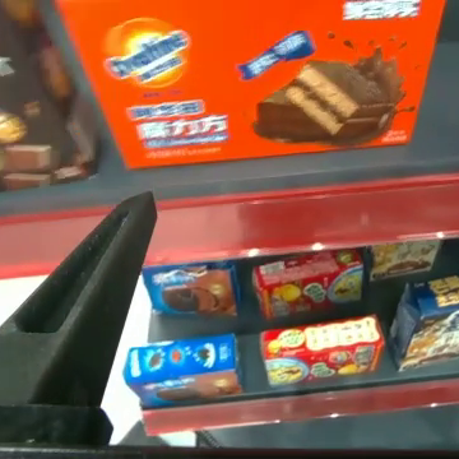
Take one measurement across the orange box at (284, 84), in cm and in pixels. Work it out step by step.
Real size ~ 12.2 cm
Endpoints: (92, 84), (423, 84)
Apparent size = 423 - 92 = 331 px
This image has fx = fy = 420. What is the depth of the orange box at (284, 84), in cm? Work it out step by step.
Depth = focal length * real size / apparent size = 420 * 12.2 / 331 = 15.5 cm
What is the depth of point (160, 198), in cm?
17.8
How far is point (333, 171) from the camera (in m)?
0.178
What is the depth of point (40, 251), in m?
0.183
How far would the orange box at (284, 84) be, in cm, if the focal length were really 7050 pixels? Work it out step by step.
Depth = focal length * real size / apparent size = 7050 * 12.2 / 331 = 259.8 cm
